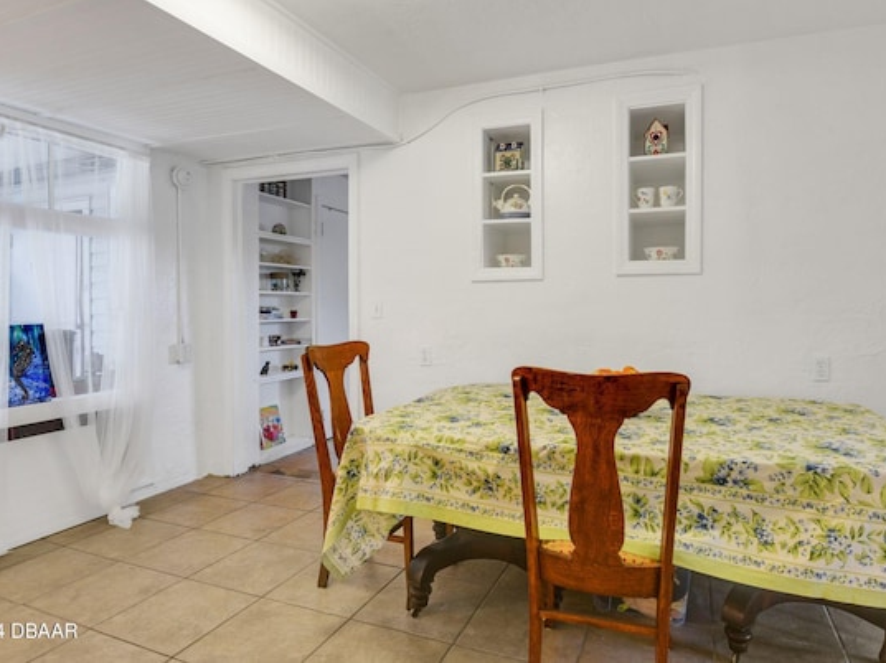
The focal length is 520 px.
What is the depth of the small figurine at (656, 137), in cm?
278.1
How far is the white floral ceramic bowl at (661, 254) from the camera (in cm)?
273.9
